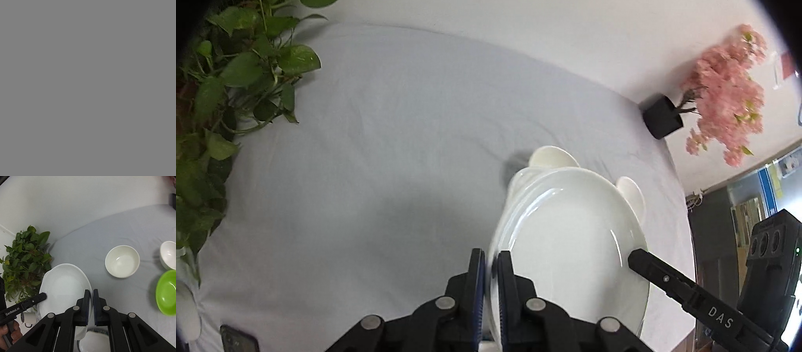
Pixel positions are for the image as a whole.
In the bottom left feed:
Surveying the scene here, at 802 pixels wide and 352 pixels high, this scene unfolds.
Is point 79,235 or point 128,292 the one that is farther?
point 79,235

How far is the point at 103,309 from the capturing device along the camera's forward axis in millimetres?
74

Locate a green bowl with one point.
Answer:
(172, 292)

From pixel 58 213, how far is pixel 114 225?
1.063ft

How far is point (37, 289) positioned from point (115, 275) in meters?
0.56

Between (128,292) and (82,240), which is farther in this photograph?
(82,240)

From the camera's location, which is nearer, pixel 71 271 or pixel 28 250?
pixel 71 271

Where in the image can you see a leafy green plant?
[24, 262]

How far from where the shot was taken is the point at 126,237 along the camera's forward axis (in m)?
0.34

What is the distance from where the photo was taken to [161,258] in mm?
189

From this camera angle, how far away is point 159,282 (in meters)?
0.18

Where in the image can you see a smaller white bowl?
[172,255]

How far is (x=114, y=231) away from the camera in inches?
15.15

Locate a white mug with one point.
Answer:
(28, 317)

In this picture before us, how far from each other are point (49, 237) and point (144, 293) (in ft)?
2.23

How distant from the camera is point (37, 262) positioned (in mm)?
530

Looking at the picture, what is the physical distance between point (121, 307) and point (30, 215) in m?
0.68

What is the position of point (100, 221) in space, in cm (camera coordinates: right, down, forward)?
(7.5, -25.9, 46.0)

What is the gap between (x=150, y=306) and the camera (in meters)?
0.19

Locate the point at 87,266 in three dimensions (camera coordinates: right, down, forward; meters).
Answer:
(-0.004, 0.010, 0.403)

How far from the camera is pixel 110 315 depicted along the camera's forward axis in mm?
64
